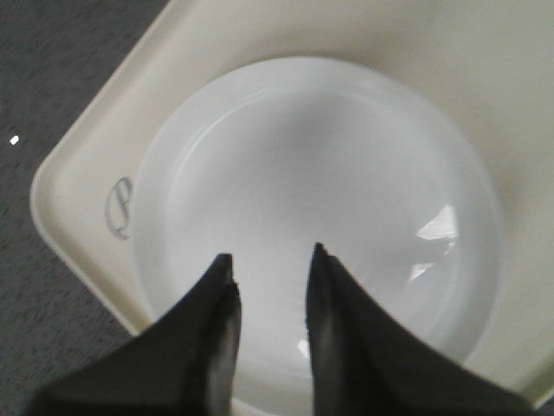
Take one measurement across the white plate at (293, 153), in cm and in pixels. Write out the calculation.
Actual span ≈ 18.5 cm
Opposite edges: (142, 286), (483, 169)
Span in pixels = √((483 − 142)² + (286 − 169)²) = 361 px
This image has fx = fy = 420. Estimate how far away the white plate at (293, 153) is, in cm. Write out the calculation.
Distance = focal length × actual span / span in pixels = 420 × 18.5 / 361 = 21.5 cm
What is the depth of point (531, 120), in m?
0.201
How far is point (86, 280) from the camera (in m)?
0.248
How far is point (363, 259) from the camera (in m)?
0.214
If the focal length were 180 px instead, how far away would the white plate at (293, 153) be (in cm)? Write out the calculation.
Distance = focal length × actual span / span in pixels = 180 × 18.5 / 361 = 9.2 cm
